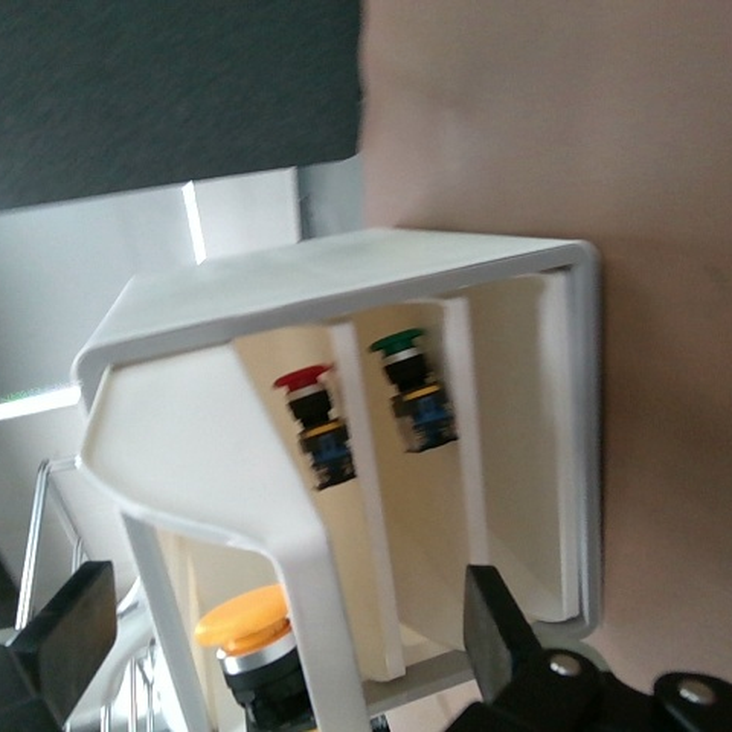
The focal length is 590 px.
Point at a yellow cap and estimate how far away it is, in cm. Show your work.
Pixel: (249, 621)
Opposite edges: (231, 599), (257, 650)
Size in pixels = √((257 − 231)² + (650 − 599)²) = 57 px
Real size ≈ 3.3 cm
Distance from the camera = focal length × real size / size in pixels = 590 × 3.3 / 57 = 34.2 cm
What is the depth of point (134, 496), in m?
0.20
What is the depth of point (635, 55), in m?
0.28
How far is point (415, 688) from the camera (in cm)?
39.3
